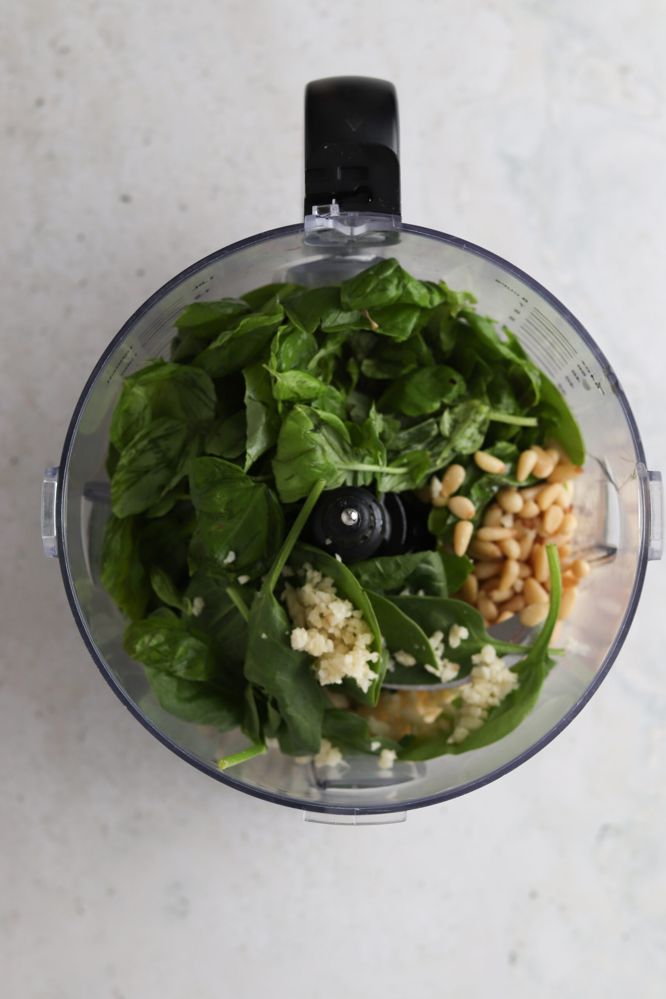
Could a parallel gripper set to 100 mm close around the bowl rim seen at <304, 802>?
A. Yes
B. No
B. No

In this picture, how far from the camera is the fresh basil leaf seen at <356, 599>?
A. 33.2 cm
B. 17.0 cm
A. 33.2 cm

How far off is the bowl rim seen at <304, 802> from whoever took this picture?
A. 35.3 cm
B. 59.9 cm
A. 35.3 cm

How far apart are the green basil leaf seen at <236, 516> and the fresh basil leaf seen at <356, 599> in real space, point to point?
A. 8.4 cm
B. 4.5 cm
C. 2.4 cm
B. 4.5 cm

